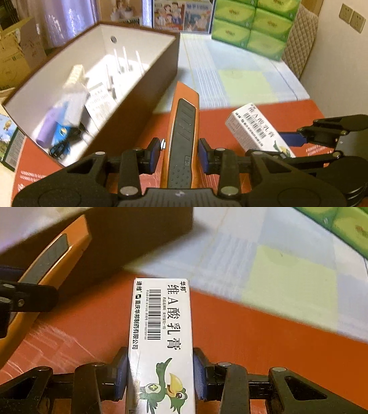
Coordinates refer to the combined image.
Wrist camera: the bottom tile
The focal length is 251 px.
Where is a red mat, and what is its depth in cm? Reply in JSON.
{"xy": [277, 345], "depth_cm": 27.4}
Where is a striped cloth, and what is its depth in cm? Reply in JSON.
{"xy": [277, 249], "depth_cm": 38.4}
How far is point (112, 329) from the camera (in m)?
0.300
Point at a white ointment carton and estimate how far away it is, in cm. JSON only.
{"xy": [162, 342], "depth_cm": 13.2}
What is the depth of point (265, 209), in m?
0.465
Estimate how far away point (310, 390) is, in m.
0.069
